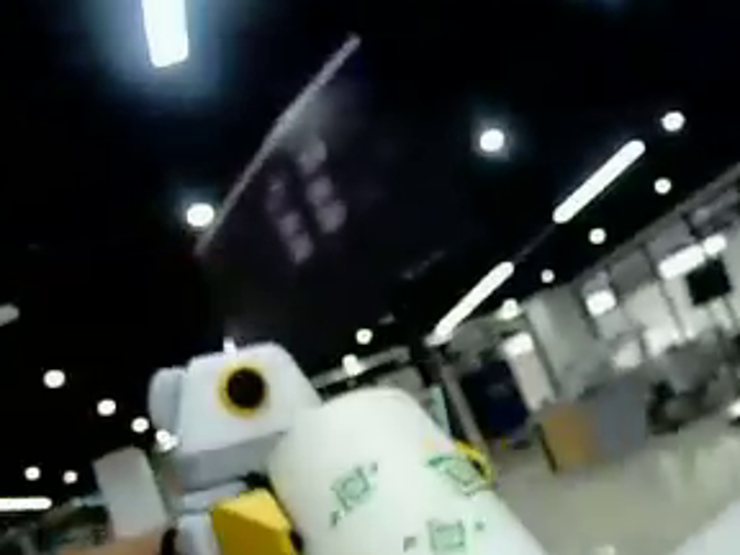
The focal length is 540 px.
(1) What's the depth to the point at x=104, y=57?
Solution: Around 190 centimeters.
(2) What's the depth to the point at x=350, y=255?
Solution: Around 76 centimeters.
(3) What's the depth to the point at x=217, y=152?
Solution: Around 278 centimeters.
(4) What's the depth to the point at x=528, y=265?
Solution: Around 599 centimeters.
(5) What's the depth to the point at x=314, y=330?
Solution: Around 84 centimeters.
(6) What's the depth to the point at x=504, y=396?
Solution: Around 609 centimeters.
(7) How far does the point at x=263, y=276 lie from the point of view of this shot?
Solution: Around 92 centimeters.
